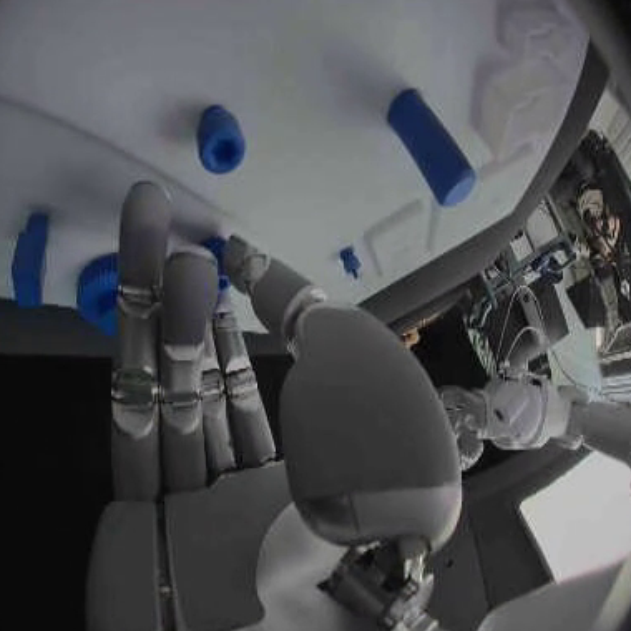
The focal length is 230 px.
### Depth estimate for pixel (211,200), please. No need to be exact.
0.08 meters.

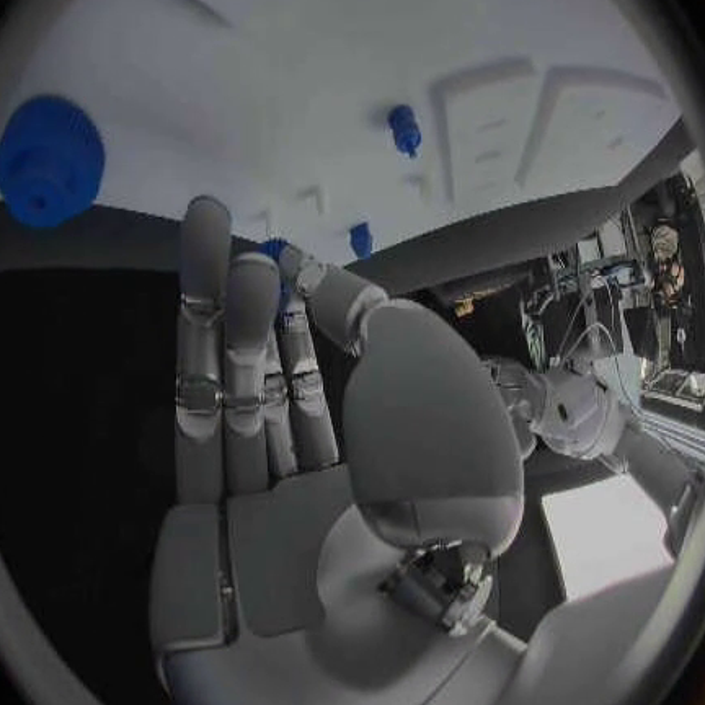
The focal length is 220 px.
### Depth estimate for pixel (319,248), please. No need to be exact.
0.22 meters.

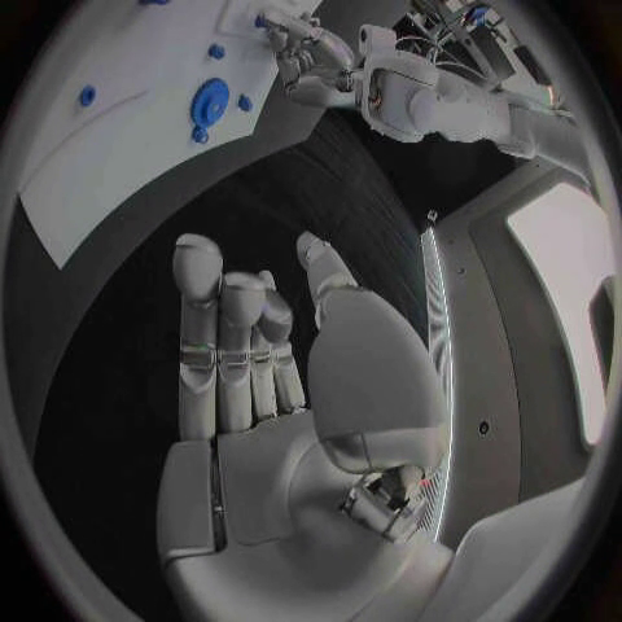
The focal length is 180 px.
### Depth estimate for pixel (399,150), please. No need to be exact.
1.91 meters.

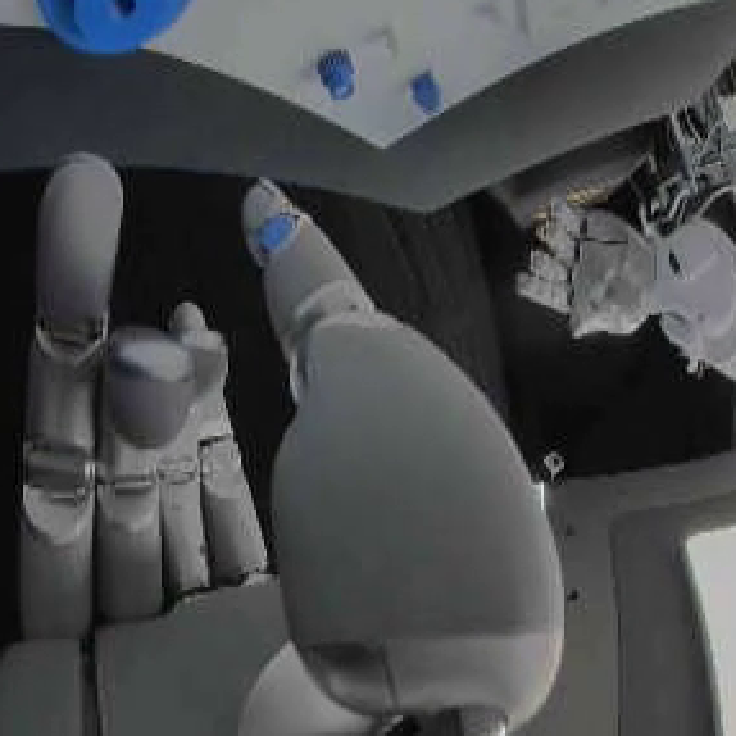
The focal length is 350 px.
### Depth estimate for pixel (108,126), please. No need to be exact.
0.15 meters.

